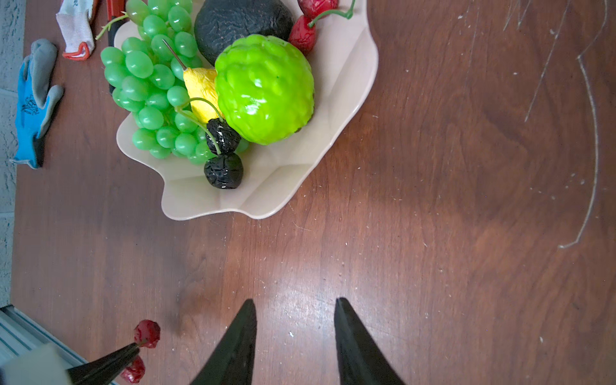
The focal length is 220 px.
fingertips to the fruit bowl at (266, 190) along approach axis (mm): 87
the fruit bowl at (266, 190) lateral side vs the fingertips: left
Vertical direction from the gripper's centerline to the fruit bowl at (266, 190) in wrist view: up
